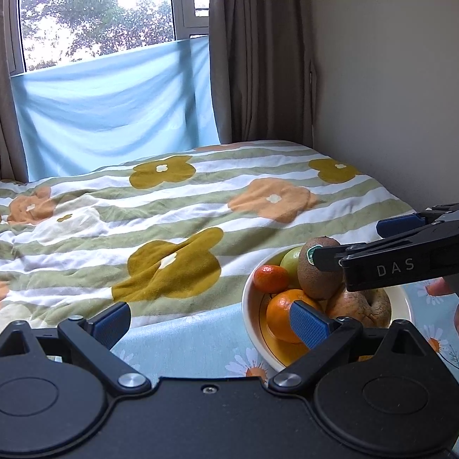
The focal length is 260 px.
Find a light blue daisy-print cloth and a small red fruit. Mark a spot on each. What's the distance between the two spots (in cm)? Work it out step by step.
Light blue daisy-print cloth: at (205, 345), depth ≈ 26.2 cm
Small red fruit: at (269, 278), depth ≈ 26.2 cm
Gap across the image ≈ 9.7 cm
Depth gap = 26.2 - 26.2 = 0.0 cm
Distance = sqrt(gap across the image^2 + depth gap^2) = sqrt(9.7^2 + 0.0^2) = 9.7 cm
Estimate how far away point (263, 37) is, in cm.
102.3
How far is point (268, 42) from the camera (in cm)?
102.6
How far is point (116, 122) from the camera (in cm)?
124.7
